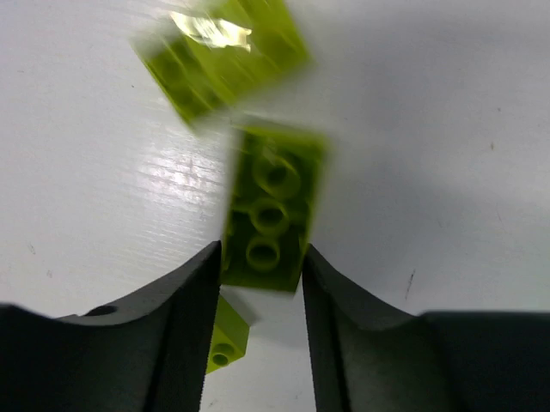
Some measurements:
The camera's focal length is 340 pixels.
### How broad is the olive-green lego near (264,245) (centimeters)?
3.0 cm

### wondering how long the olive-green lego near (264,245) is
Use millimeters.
63 mm

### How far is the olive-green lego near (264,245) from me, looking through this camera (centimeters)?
12.7 cm

